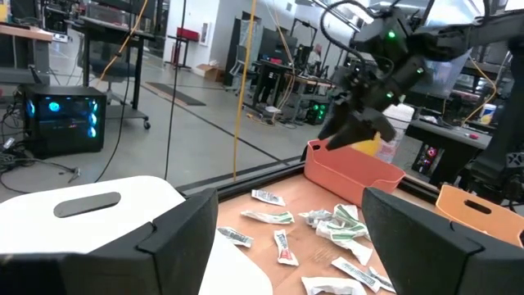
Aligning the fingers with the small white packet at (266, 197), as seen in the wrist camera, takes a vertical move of 0.180 m down.
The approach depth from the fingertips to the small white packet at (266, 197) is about 0.313 m.
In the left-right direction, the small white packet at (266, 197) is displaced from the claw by 0.007 m to the left.
